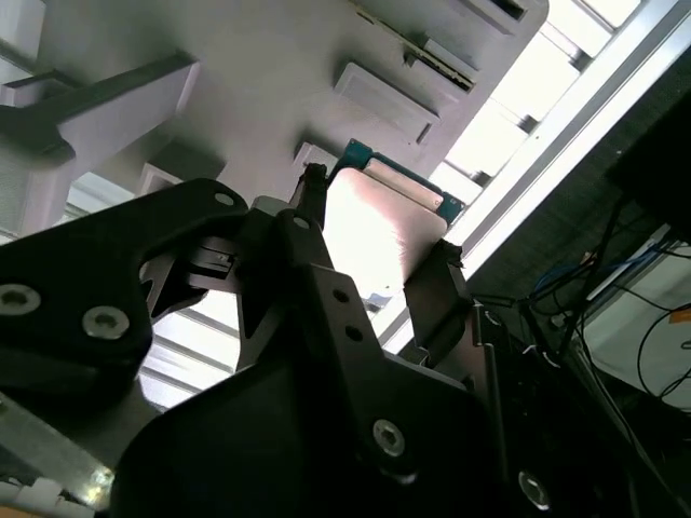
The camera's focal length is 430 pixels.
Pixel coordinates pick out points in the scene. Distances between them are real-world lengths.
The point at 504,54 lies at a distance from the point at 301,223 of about 17.3 cm.
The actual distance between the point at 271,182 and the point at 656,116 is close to 117.2 cm.
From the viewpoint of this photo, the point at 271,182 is 26.0 cm away.
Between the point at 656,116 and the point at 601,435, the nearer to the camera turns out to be the point at 601,435.
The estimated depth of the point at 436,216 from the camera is 14.1 cm.
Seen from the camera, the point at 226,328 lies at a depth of 33.5 cm.
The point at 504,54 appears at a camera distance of 21.8 cm.
